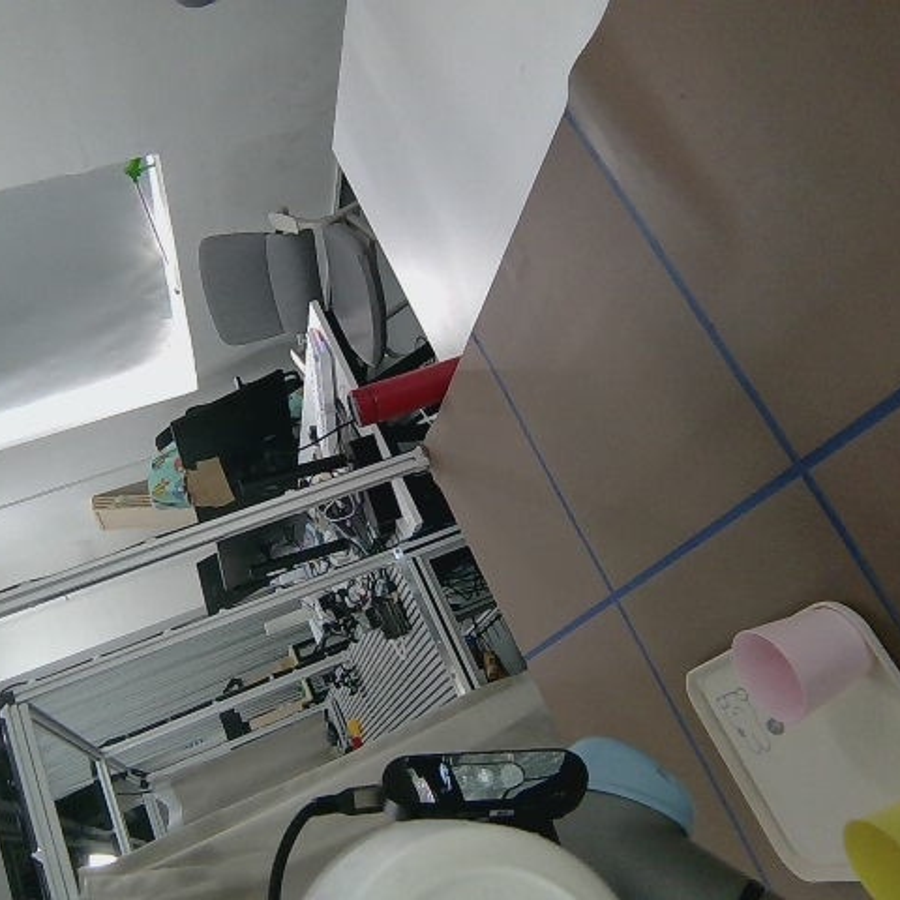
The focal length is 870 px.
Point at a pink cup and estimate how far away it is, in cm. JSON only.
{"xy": [797, 660], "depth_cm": 64.8}
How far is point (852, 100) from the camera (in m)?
0.548
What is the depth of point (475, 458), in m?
1.339
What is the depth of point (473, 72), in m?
1.174
